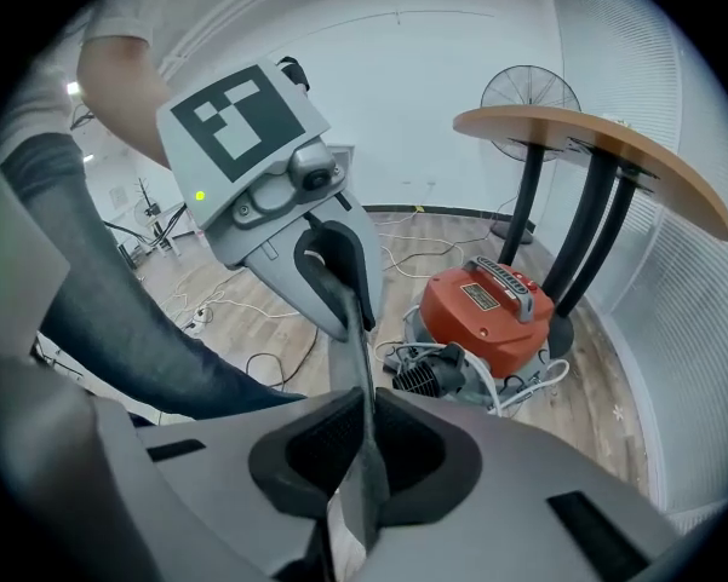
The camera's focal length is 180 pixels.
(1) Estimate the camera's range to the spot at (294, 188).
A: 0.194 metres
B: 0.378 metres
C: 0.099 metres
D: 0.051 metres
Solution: C
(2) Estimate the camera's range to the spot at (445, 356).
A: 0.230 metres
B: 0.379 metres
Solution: A
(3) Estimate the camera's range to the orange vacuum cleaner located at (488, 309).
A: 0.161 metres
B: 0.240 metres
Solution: B
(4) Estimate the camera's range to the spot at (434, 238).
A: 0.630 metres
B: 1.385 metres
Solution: B
